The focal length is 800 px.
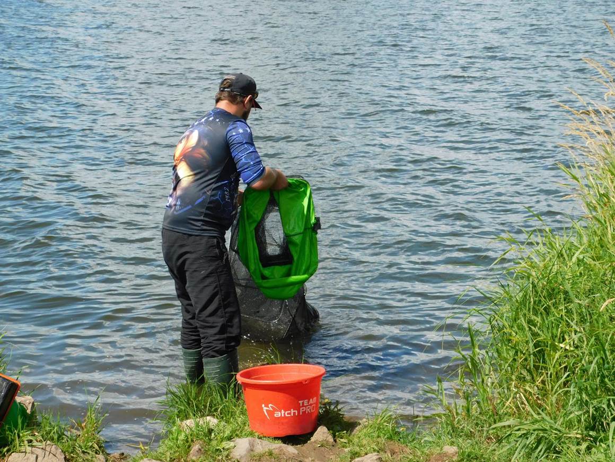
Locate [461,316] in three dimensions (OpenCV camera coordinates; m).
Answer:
(1.43, 0.79, 7.42)

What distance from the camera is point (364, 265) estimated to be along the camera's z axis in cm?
873

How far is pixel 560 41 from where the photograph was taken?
65.5ft

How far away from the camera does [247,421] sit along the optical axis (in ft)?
16.0

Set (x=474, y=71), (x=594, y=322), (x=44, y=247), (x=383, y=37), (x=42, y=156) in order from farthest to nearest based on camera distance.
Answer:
(x=383, y=37), (x=474, y=71), (x=42, y=156), (x=44, y=247), (x=594, y=322)

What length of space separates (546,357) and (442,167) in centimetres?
748

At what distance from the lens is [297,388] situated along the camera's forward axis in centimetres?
459

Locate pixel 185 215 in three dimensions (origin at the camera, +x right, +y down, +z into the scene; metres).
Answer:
(-0.77, -0.10, 5.08)

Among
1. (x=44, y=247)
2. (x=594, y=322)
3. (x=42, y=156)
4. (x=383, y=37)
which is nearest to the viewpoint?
(x=594, y=322)

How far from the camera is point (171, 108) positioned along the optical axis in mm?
16094

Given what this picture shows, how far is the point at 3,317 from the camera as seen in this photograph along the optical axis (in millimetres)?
7566

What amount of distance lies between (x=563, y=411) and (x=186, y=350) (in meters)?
2.48

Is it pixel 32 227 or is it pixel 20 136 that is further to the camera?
pixel 20 136

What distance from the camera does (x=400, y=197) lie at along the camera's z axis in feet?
35.5

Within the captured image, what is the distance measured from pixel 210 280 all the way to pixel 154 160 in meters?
8.11

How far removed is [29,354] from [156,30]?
19899 millimetres

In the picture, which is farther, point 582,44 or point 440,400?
point 582,44

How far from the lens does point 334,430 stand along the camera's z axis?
4.98 metres

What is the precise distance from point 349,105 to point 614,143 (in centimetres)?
968

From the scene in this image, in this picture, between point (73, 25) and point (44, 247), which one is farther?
point (73, 25)

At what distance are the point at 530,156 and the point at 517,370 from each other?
7.72 m

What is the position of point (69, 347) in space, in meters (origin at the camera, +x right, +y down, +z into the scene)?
(-2.06, 1.00, 6.95)

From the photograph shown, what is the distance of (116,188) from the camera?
11.5 metres
